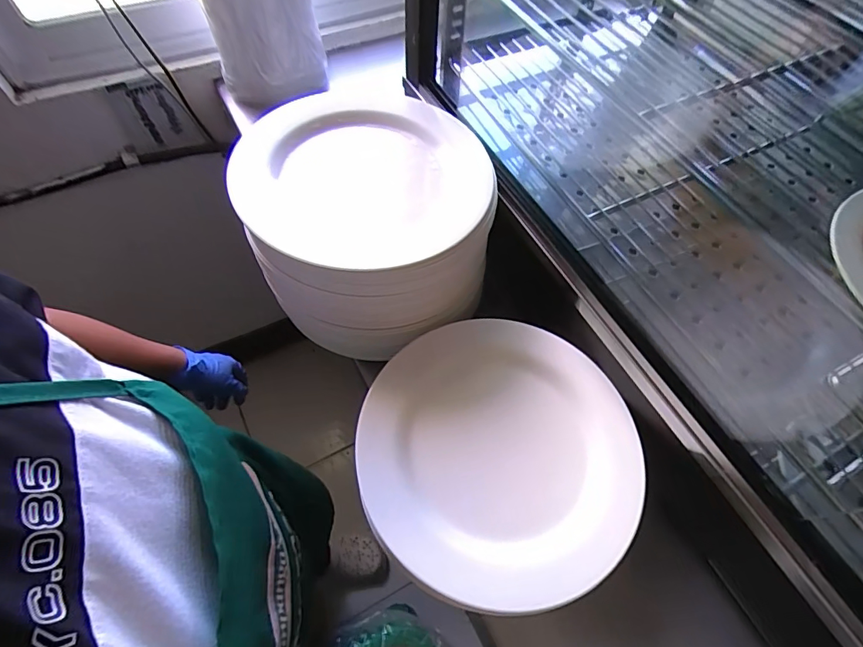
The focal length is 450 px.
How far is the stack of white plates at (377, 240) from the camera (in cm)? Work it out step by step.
Edges: (227, 193), (498, 193)
Real size ≈ 29.3 cm
Apparent size = 498 - 227 = 271 px
Depth = focal length · real size / apparent size = 450 · 29.3 / 271 = 48.7 cm
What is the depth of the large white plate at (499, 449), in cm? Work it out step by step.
Edges: (495, 318), (495, 615)
Real size ≈ 26.4 cm
Apparent size = 615 - 318 = 297 px
Depth = focal length · real size / apparent size = 450 · 26.4 / 297 = 40.0 cm
